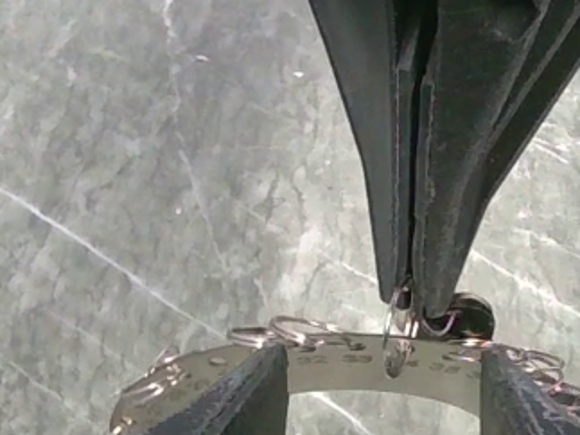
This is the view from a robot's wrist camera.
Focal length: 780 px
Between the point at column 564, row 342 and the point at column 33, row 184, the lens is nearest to the point at column 564, row 342.
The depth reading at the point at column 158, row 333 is 43 centimeters.
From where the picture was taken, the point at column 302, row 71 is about 54 centimeters away.
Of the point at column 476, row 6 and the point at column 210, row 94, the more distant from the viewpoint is the point at column 210, row 94.
